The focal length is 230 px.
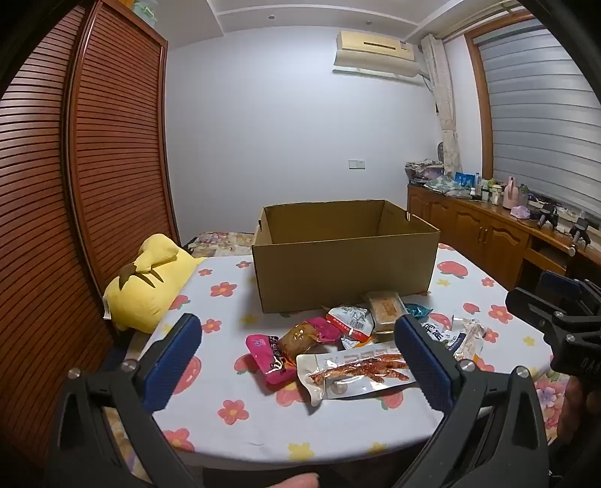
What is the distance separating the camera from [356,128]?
1976 millimetres

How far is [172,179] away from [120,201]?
57.97 inches

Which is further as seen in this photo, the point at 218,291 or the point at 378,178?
the point at 378,178

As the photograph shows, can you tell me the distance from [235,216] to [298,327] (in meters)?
2.081

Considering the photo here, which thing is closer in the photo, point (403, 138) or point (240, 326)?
point (240, 326)

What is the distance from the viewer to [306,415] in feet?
0.653

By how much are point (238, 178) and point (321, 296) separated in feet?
6.480

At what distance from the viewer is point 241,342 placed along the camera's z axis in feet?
1.005

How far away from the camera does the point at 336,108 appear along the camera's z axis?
1887 mm

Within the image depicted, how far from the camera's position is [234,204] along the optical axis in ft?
7.141

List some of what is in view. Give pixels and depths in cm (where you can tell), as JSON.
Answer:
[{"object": "pink packet", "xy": [268, 357], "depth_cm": 25.2}, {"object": "brown biscuit packet", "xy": [387, 310], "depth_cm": 30.2}, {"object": "yellow plush cushion", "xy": [147, 289], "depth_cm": 53.5}, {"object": "slatted wooden wardrobe", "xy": [94, 169]}, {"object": "flowered tablecloth", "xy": [233, 413], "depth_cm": 20.0}]

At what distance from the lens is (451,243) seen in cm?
159.8

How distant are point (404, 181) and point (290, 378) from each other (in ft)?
7.974

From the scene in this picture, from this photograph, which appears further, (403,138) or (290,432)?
(403,138)

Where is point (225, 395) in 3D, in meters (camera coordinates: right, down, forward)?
(-0.087, 0.172, 0.221)

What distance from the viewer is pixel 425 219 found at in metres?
1.958

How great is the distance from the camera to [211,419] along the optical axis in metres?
0.190

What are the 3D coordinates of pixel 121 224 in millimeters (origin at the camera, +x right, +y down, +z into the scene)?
(-733, -102, 746)
